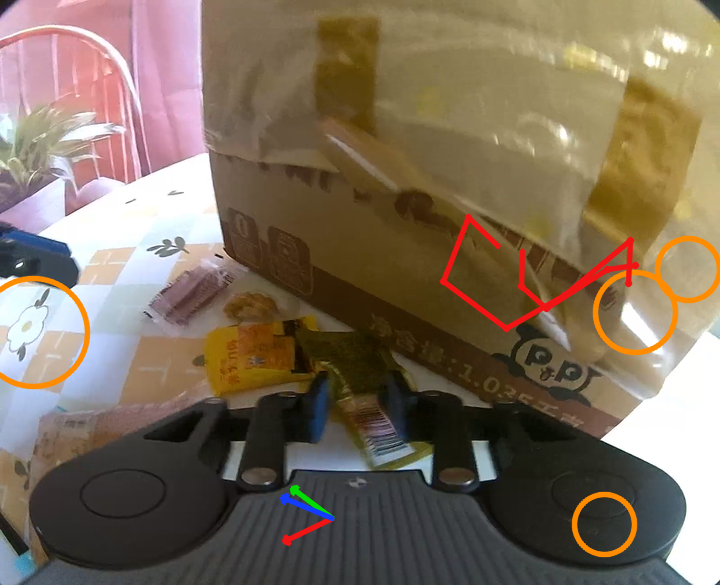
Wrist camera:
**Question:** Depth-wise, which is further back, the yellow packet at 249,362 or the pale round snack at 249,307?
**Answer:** The pale round snack

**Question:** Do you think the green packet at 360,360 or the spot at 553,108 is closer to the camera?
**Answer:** The spot at 553,108

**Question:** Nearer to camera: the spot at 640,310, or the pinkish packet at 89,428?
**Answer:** The spot at 640,310

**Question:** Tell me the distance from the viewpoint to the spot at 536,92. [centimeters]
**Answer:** Around 7.7 cm

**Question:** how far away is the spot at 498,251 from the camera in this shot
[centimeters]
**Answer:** Around 11.9 cm

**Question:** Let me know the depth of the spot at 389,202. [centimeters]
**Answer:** Around 13.6 cm

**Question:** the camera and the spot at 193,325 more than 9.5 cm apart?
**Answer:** Yes

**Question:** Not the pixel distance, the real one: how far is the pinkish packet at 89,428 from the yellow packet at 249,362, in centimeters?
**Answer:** Around 11.0 cm

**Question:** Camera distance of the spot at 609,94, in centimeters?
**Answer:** Around 6.3 cm

